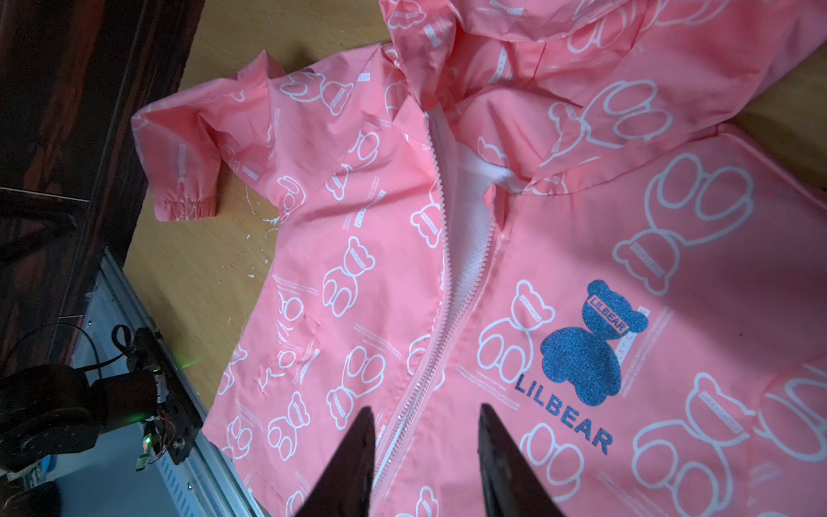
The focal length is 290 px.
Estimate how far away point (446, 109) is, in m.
0.214
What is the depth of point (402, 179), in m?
0.249
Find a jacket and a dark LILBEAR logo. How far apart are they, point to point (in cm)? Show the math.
Jacket: pixel (547, 246), depth ≈ 19.1 cm
Dark LILBEAR logo: pixel (578, 354), depth ≈ 18.3 cm
Difference across the image ≈ 6.6 cm
Depth difference = 19.1 - 18.3 = 0.8 cm
Straight-line distance = √(difference across the image² + depth difference²) = √(6.6² + 0.8²) = 6.6 cm
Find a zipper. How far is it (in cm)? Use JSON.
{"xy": [452, 318], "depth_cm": 22.0}
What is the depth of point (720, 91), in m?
0.144
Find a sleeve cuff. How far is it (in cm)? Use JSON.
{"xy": [191, 209], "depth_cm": 36.9}
